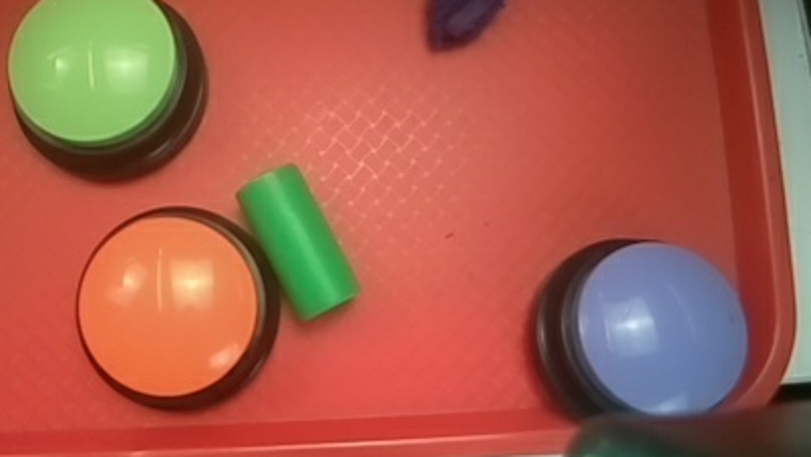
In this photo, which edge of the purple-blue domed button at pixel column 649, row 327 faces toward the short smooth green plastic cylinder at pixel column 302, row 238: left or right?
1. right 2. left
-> 2
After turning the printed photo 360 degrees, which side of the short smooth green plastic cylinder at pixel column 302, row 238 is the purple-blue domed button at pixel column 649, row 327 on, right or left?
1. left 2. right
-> 2
